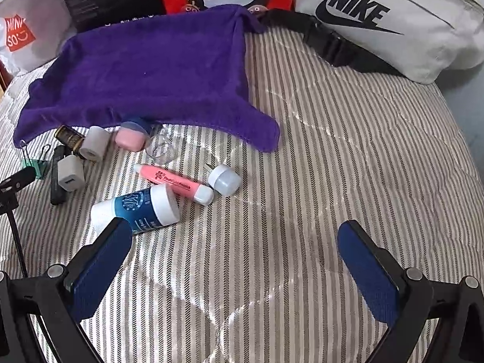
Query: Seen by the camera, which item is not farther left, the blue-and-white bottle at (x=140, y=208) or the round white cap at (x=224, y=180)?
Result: the round white cap
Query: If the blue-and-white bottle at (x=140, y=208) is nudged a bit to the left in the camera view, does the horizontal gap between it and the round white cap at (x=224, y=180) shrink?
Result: no
